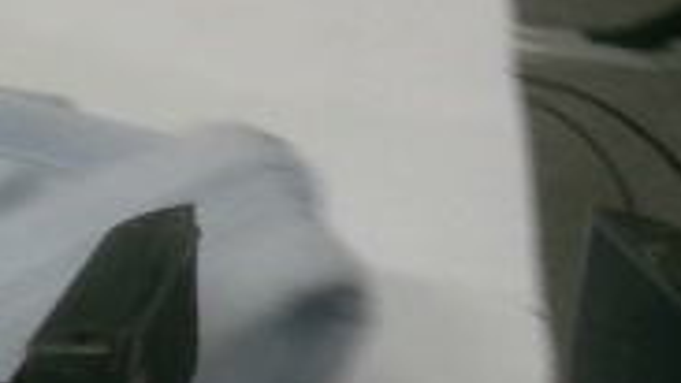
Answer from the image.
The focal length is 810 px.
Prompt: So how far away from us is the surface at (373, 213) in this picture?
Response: By my estimate, the surface at (373, 213) is 30.4 cm from the camera.

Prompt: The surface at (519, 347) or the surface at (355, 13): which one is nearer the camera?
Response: For the surface at (519, 347) versus the surface at (355, 13), closer to the camera is the surface at (519, 347).

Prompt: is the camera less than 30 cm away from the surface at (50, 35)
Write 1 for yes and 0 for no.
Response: 0

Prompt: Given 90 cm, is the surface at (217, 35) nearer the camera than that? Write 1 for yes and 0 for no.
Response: 1

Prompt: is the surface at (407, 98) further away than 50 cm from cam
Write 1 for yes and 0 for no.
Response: 0

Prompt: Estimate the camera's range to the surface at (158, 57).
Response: Looking through the camera, the surface at (158, 57) is about 35.4 cm away.

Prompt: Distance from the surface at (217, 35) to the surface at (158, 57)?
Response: Measured in 3D, the distance from the surface at (158, 57) to the surface at (217, 35) is 3.0 cm.

